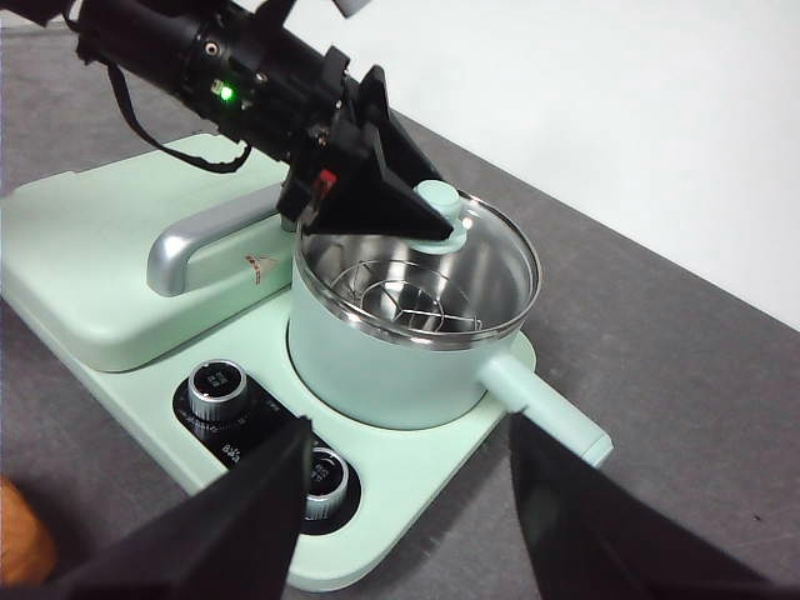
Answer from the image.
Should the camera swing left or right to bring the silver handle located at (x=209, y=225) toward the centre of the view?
Left.

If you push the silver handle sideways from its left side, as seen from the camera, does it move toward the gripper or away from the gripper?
Toward the gripper.

